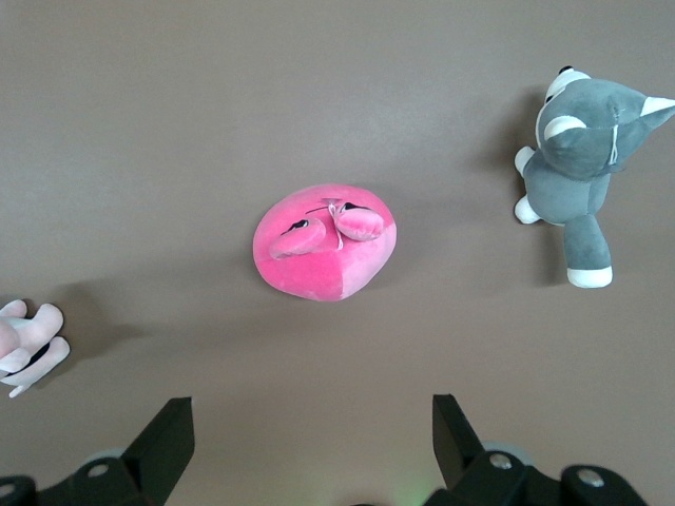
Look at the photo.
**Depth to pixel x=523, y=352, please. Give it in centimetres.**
64.6

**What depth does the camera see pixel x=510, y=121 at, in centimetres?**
58.7

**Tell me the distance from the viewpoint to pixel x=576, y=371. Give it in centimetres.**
65.3

